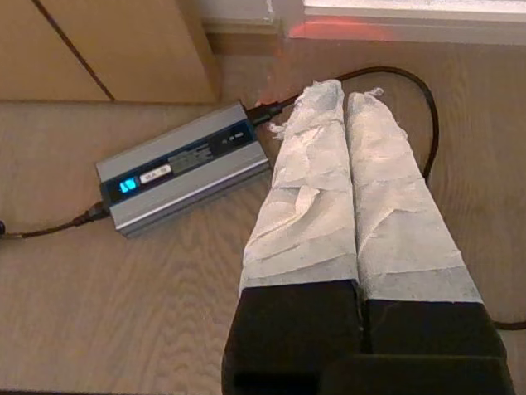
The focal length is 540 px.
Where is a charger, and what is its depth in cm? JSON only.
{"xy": [182, 169], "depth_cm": 74.9}
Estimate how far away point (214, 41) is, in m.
0.866
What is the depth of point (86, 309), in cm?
73.5
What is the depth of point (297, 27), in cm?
86.2
